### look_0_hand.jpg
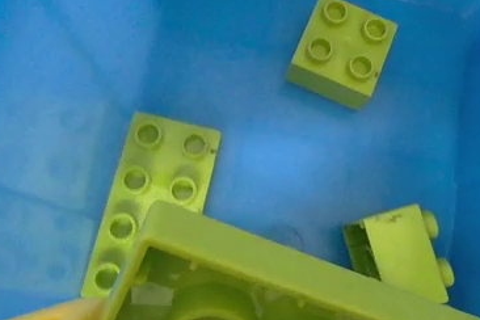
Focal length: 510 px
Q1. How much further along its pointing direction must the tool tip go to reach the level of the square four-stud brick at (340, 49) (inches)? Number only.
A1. 4.5

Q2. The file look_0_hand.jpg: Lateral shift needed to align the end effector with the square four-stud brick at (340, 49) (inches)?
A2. 0.6 to the right

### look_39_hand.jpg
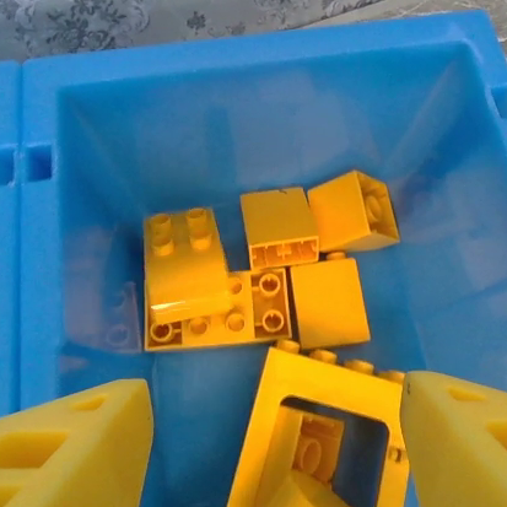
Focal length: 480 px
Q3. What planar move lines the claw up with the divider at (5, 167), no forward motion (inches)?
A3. 3.0 to the left, then 1.0 up

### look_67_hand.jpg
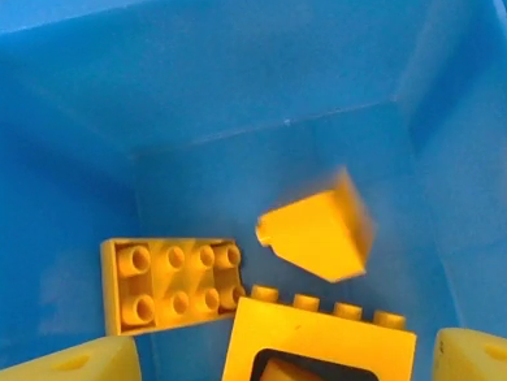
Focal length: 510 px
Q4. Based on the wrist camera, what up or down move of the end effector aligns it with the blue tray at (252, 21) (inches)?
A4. 1.8 up

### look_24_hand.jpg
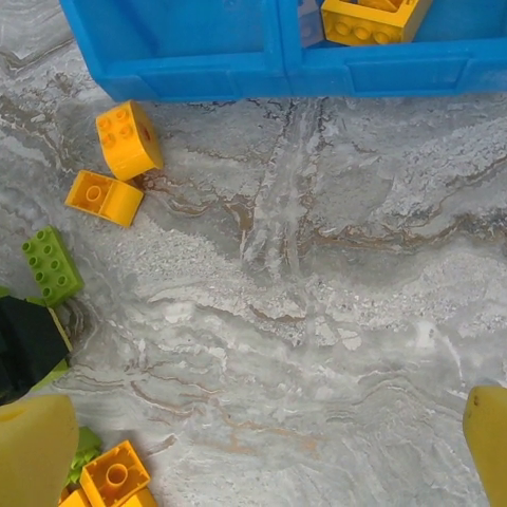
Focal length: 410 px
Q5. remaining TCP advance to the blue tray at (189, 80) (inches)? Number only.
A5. 9.7

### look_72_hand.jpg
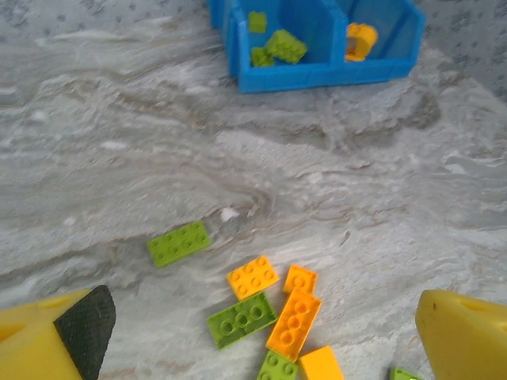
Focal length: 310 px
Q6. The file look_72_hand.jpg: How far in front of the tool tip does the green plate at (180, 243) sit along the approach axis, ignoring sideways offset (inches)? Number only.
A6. 8.4

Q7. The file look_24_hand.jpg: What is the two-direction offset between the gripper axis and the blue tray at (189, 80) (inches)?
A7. 2.1 to the left, then 2.3 up

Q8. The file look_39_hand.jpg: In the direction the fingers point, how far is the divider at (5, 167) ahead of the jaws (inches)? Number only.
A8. 2.4

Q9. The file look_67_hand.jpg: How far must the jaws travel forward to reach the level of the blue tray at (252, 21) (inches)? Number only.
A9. 3.2

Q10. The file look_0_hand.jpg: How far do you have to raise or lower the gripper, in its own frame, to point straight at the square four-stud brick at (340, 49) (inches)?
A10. 0.7 up

